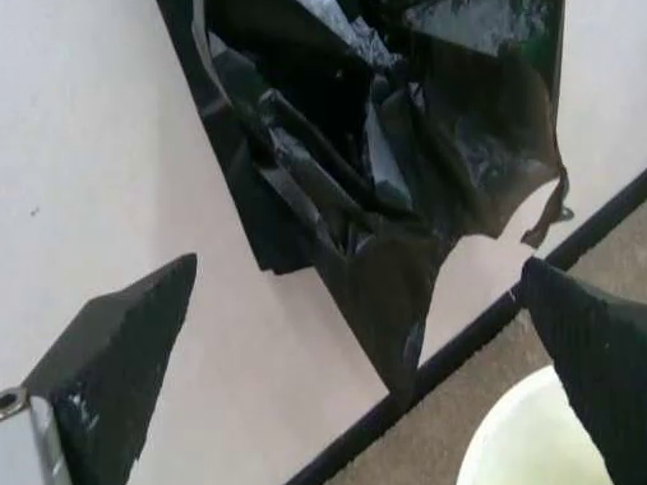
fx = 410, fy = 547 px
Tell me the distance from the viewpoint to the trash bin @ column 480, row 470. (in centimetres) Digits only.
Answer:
34.3
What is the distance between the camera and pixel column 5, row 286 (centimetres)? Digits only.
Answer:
35.3
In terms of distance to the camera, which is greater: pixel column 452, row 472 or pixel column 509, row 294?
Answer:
pixel column 509, row 294
